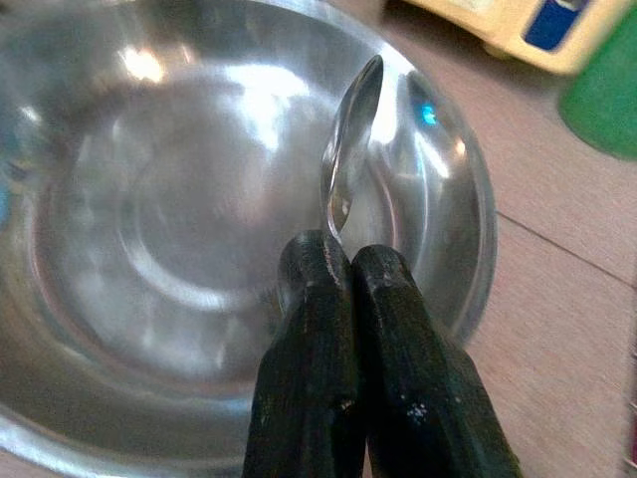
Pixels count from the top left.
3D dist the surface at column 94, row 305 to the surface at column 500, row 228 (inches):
6.2
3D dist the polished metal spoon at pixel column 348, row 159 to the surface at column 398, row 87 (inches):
1.9
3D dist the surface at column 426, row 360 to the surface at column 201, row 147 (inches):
5.3
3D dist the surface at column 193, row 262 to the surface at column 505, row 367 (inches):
4.5
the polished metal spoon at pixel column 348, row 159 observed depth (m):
0.127
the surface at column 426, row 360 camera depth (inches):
2.3
